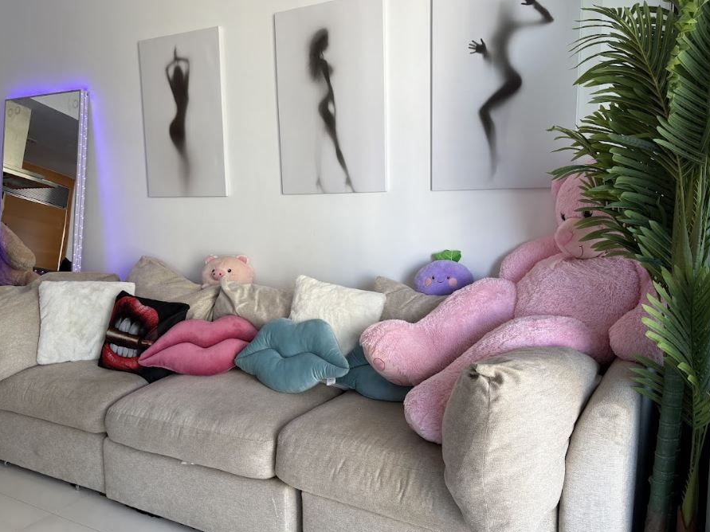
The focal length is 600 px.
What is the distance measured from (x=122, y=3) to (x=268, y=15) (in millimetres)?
1056

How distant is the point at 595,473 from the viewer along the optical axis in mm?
1494

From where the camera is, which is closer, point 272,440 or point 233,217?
point 272,440

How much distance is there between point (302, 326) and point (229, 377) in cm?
38

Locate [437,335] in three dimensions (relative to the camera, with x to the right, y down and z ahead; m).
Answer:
(0.29, 0.25, 2.16)

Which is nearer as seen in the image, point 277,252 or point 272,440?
point 272,440

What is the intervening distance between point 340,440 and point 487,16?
1712mm

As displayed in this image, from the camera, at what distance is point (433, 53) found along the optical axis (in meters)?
2.51

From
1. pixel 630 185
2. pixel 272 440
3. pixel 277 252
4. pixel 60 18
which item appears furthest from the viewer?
pixel 60 18

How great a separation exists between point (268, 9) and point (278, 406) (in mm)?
1916

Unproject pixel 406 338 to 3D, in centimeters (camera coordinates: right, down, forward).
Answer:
(18, 26, 211)

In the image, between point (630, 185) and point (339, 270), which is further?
point (339, 270)

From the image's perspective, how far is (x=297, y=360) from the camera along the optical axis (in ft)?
7.46

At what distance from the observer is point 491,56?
94.3 inches

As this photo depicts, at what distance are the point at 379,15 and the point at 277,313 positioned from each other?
53.9 inches

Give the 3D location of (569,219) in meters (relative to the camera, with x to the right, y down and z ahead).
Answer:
(0.74, -0.16, 2.09)

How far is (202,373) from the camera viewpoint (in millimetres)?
2472

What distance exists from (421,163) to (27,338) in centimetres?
196

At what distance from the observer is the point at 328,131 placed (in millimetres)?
2815

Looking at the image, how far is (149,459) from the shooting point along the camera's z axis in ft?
7.25

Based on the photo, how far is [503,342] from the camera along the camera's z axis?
188cm

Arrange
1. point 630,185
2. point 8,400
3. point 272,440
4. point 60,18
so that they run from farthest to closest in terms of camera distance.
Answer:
1. point 60,18
2. point 8,400
3. point 272,440
4. point 630,185

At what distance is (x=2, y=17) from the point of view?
395cm
